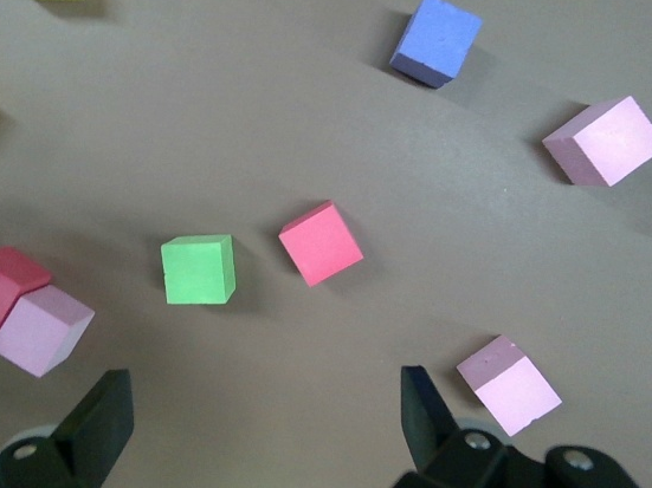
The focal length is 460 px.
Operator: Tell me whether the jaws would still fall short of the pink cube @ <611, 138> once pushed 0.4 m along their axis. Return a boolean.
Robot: false
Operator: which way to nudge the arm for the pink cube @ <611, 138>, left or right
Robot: right
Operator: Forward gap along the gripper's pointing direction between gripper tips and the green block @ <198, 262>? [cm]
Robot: Approx. 27.7 cm.
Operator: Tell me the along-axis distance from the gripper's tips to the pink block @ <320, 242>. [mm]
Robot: 274 mm along the approach axis.
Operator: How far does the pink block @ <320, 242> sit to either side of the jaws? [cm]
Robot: 3.5 cm right, approximately.
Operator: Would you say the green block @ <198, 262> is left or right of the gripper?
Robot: I'm going with left.
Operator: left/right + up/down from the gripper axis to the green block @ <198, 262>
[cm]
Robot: Move the gripper 8.2 cm left and 2.7 cm down.
